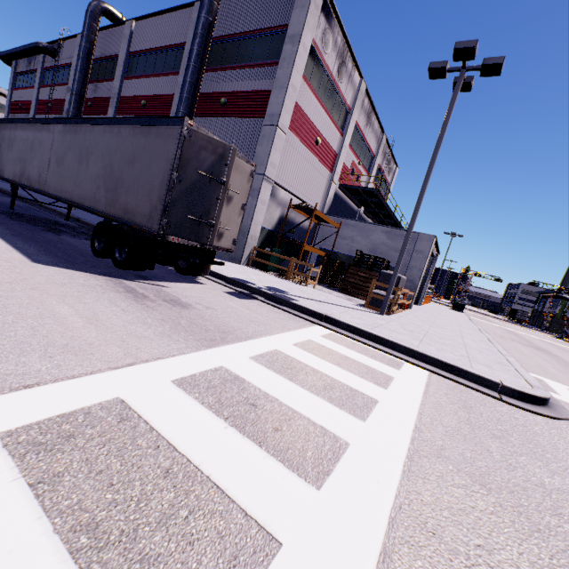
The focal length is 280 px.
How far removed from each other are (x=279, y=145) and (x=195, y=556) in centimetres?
1632

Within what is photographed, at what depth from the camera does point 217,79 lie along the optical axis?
17156 millimetres

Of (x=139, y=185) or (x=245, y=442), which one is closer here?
(x=245, y=442)

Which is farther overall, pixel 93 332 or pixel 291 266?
pixel 291 266

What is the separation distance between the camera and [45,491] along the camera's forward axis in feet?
5.50

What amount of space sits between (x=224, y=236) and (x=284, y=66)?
11.5 m

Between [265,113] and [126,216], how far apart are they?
11.1 meters

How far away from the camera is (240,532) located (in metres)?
1.76

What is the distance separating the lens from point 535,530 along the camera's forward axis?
98.4 inches

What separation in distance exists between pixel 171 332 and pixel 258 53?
58.0 feet

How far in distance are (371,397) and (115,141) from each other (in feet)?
30.4

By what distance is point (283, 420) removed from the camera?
303 cm

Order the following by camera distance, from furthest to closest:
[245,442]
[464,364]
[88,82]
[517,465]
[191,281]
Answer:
1. [88,82]
2. [191,281]
3. [464,364]
4. [517,465]
5. [245,442]

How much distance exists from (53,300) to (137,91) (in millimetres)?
23495

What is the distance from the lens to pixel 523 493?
2.97m

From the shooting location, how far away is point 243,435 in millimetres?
2635

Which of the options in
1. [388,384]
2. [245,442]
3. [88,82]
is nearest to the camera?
[245,442]

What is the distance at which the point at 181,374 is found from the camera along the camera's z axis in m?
3.36

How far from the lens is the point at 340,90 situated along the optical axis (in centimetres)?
1897

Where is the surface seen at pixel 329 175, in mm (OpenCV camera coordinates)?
(3366, -8165, 21328)

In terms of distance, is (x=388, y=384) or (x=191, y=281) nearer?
(x=388, y=384)

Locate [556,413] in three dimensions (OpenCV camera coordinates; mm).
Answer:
(5579, 2648, 5824)

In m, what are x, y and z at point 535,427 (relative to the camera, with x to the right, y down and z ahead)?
(4.37, 2.48, 4.95)
